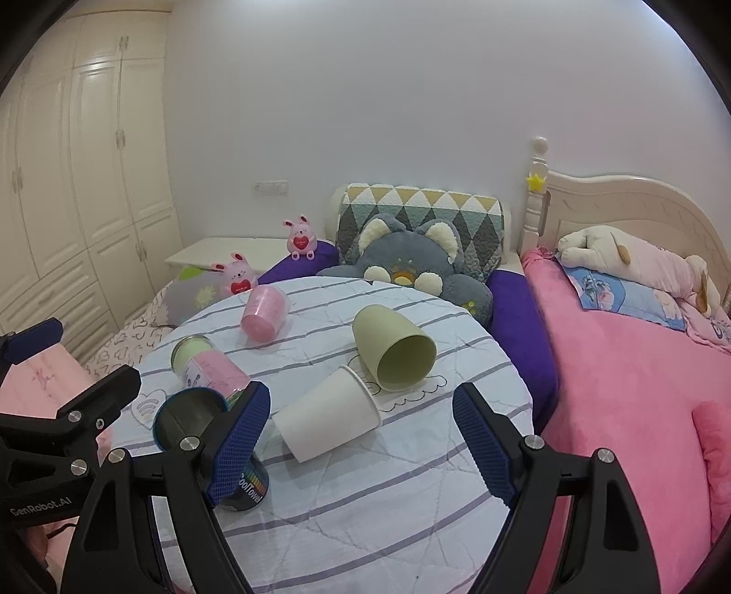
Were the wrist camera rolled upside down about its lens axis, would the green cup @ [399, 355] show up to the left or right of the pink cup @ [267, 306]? left
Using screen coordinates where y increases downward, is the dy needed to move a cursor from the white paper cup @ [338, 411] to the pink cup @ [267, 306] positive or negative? negative
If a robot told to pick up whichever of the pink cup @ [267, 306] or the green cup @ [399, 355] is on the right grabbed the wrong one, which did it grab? the pink cup
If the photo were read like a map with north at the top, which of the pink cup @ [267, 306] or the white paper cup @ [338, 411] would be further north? the pink cup
